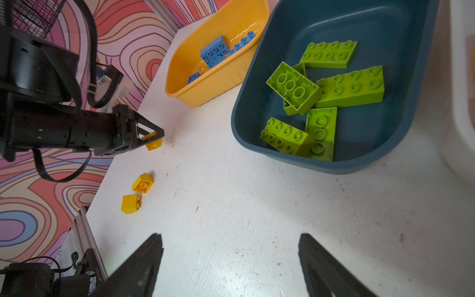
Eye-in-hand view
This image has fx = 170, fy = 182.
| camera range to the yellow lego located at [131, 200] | 375 millimeters |
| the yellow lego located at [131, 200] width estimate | 39 millimeters |
